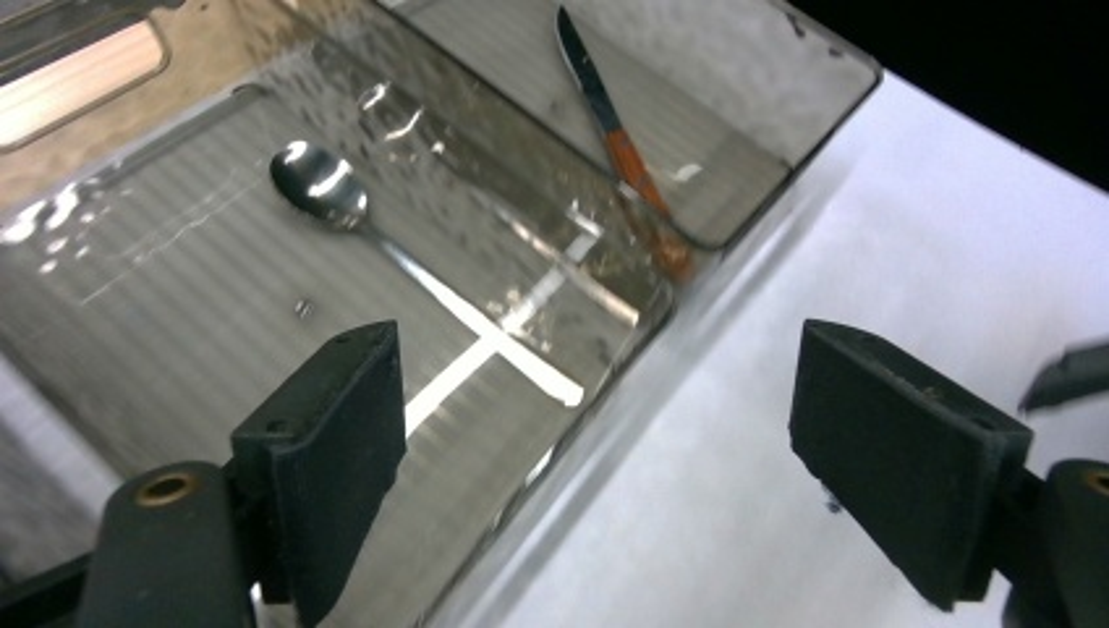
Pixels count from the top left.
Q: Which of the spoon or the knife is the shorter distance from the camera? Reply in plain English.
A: The spoon is nearer the lens.
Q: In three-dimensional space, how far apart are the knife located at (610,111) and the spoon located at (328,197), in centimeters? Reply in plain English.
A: Estimated: 16.5 centimeters.
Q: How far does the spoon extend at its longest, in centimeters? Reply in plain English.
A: 5.0 centimeters, roughly.
